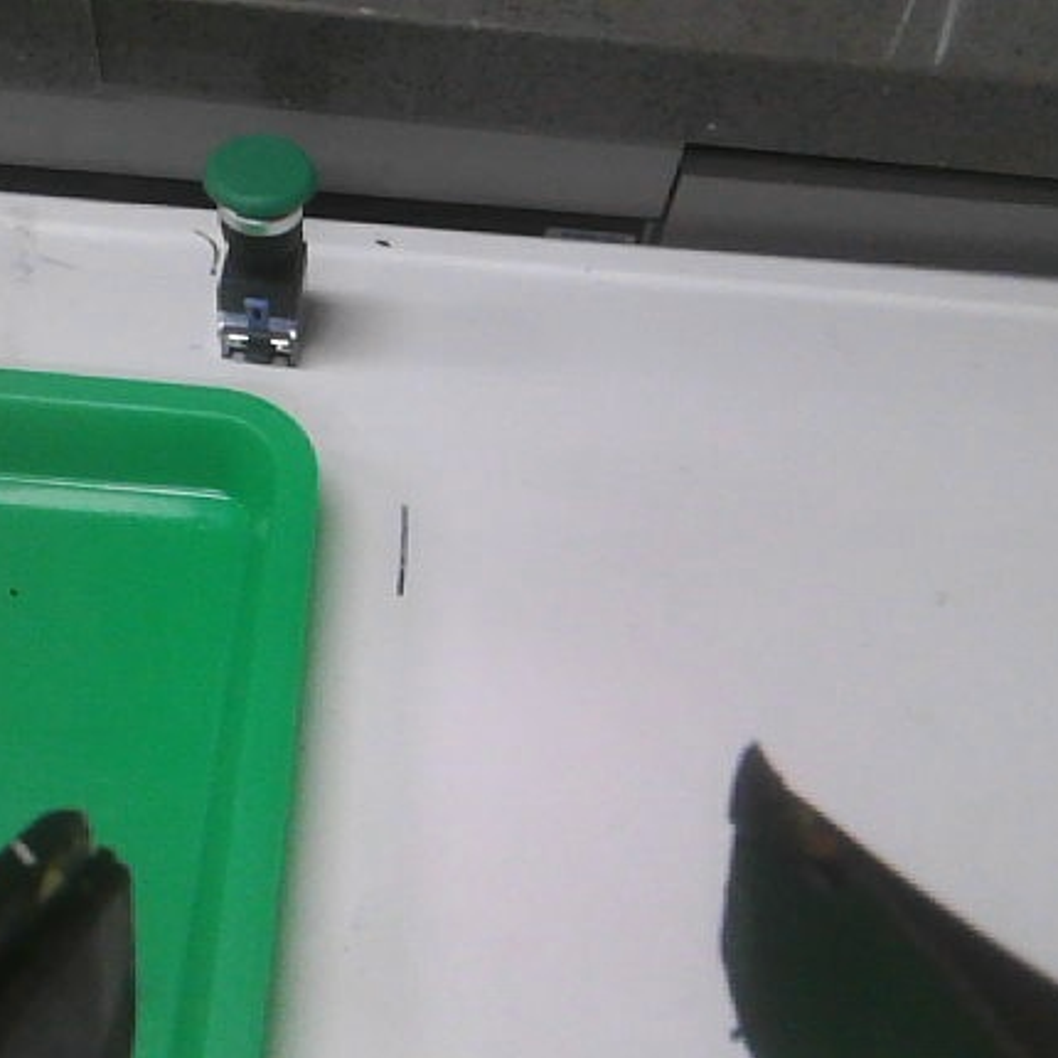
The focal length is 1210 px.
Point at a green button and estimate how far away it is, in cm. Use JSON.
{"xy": [259, 175], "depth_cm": 40.5}
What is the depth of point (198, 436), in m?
0.40
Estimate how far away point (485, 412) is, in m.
0.46
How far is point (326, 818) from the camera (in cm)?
35.5
